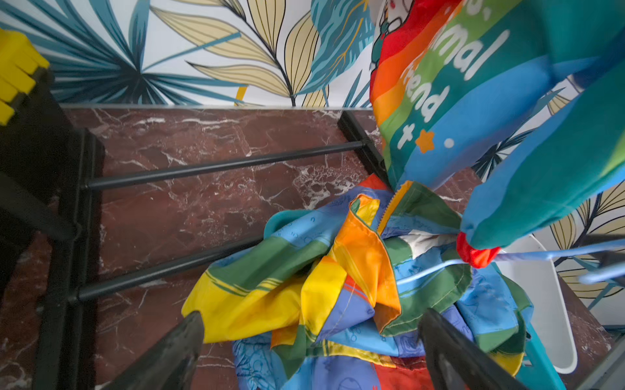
For this photo, is point 538,268 or the crumpled rainbow-striped jacket at 304,287 closer to the camera?
Answer:
crumpled rainbow-striped jacket at 304,287
Looking at this photo, what's the depth of point 123,364, in cm? Number only.
Answer:
25.7
What distance separates the crumpled rainbow-striped jacket at 304,287 from point 123,364, in cm? Number only.
Answer:
26.6
camera to point 452,354 distance pls
(Unit: cm) Number only.
Answer:
7.4
checking depth order, point 267,177 or point 210,107 nearer the camera?
Answer:
point 267,177
Let me know the depth of point 510,79. (Unit: cm) Number only.
Answer:
15.8
